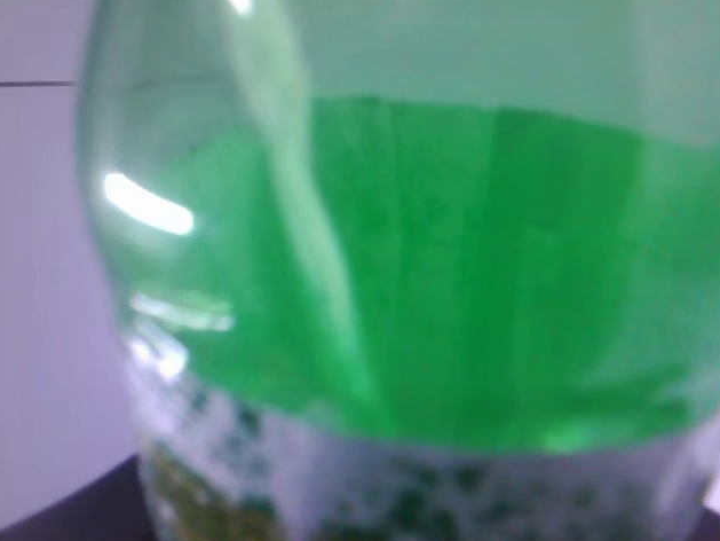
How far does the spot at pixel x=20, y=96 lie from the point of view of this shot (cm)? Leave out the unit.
35.6
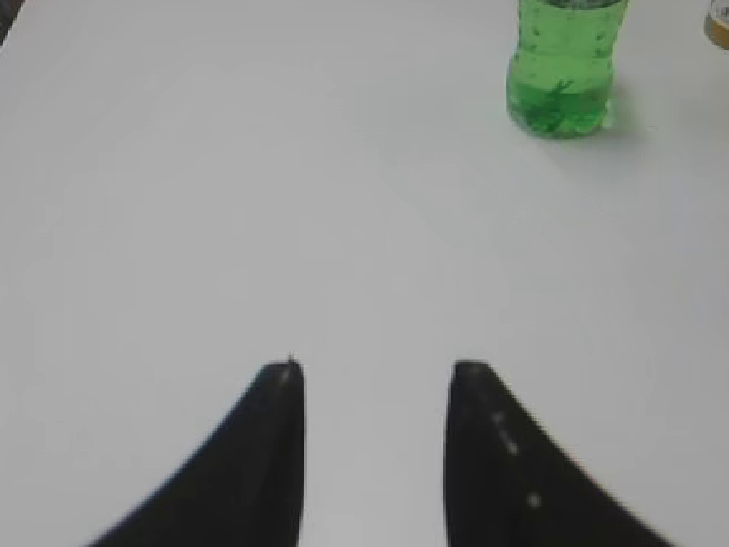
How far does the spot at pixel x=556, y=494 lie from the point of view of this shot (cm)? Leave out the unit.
8.4
